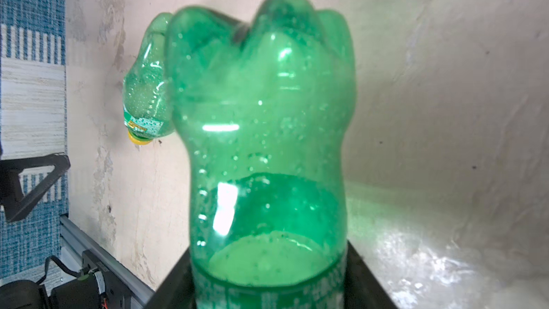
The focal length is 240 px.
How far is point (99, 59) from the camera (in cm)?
41.6
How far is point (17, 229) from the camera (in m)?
0.543
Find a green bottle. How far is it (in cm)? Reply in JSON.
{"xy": [147, 112], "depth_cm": 20.5}
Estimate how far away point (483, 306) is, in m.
0.109
